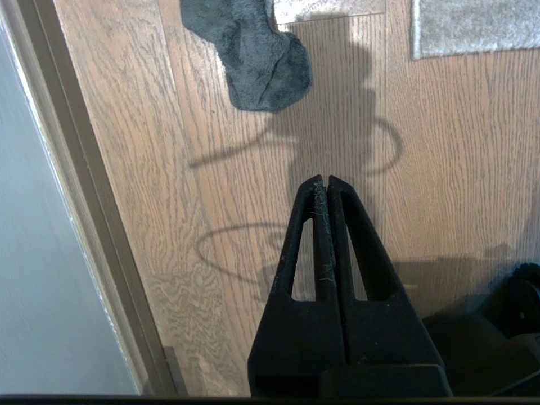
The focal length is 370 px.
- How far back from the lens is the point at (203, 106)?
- 46.5 centimetres
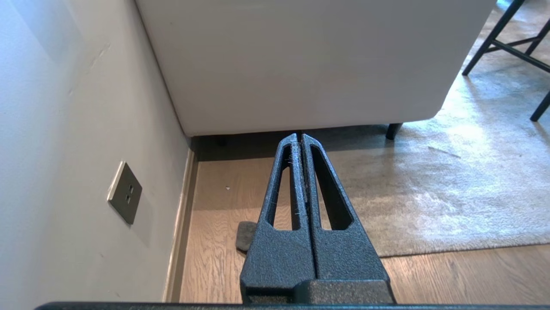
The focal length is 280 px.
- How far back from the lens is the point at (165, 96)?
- 76.2 centimetres
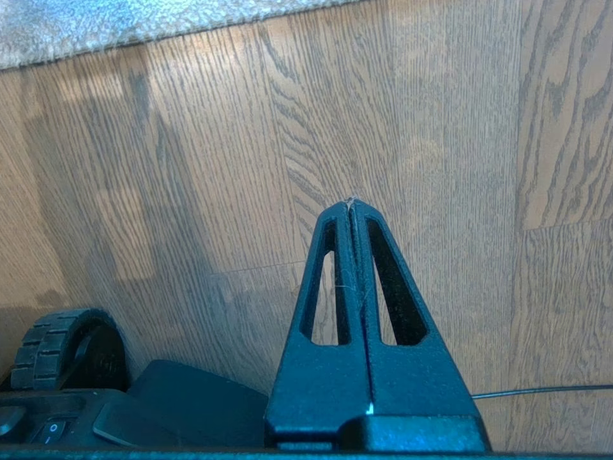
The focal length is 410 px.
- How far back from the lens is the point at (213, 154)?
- 45.9 centimetres
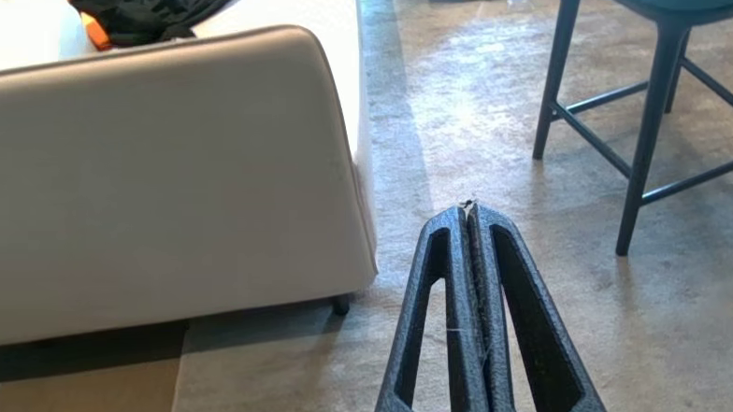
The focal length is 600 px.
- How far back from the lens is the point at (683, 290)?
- 116.7 centimetres
